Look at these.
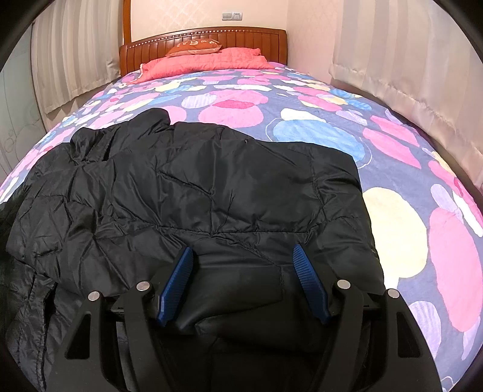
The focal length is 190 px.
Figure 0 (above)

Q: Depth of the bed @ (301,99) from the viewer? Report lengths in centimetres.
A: Approximately 39.7 cm.
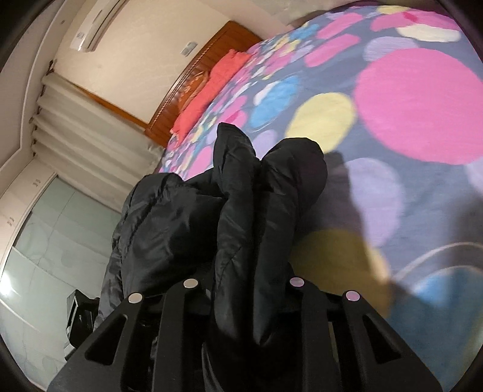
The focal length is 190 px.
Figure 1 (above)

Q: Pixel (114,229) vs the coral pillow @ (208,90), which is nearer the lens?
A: It looks like the coral pillow @ (208,90) is nearer.
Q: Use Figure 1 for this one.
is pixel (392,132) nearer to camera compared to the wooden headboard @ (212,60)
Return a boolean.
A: True
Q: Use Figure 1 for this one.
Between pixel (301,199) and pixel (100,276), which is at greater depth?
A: The farther one is pixel (100,276).
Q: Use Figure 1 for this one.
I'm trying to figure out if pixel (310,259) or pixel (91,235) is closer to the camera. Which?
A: Pixel (310,259) sits closer.
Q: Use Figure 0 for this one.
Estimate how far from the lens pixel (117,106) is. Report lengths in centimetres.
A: Its depth is about 45.7 cm.
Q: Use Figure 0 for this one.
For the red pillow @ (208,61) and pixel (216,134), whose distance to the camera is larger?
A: That would be the red pillow @ (208,61).
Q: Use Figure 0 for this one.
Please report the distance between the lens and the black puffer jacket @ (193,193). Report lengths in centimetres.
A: About 13.4 cm from the camera.
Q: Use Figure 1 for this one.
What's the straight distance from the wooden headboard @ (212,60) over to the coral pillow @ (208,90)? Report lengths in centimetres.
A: I'd say 49.6 cm.
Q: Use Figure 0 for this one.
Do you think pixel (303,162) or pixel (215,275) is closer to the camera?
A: Pretty sure it's pixel (215,275).
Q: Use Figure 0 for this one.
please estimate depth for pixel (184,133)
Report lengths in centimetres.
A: Roughly 19.6 cm from the viewpoint.
